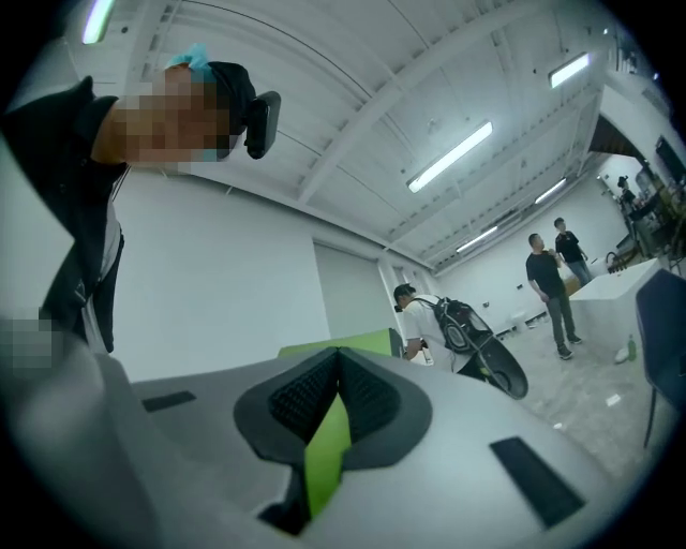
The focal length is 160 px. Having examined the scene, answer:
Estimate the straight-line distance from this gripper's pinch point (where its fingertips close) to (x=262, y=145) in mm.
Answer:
259

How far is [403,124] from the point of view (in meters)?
1.26

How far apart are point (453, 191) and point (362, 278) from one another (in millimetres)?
2025

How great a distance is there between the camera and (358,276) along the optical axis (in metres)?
2.40

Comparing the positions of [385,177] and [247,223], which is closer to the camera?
[247,223]

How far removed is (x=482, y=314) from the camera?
362.2cm

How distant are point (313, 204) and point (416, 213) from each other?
179.3 centimetres

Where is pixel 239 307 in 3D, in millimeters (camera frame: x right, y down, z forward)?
(-695, 264, 978)

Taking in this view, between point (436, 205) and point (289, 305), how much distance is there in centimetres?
261.8

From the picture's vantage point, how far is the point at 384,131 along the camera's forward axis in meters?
1.31

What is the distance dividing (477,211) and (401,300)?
3.23 metres

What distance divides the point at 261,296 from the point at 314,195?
1.36m

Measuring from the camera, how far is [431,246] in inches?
148.53

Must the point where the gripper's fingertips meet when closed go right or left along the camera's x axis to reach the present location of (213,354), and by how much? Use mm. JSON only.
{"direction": "left", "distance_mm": 738}

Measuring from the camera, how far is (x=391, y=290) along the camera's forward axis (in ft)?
8.88

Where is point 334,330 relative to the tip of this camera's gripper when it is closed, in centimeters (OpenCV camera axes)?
(-6.7, 59.7, 151.6)

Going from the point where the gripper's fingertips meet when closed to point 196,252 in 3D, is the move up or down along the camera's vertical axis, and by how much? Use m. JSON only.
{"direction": "up", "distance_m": 0.166}

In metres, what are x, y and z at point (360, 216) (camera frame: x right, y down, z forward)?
(0.281, -0.791, 2.375)

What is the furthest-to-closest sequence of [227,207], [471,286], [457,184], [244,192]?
[471,286]
[457,184]
[244,192]
[227,207]

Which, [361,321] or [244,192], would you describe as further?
[361,321]

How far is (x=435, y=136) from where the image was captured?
3.606 ft

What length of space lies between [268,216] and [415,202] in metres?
2.13

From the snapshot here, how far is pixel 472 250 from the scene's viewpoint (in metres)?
3.96

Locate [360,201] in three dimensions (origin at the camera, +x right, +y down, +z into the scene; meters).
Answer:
(0.254, -0.920, 2.112)

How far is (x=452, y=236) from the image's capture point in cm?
349.5

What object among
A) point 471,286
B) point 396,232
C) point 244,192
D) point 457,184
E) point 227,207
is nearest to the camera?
point 227,207
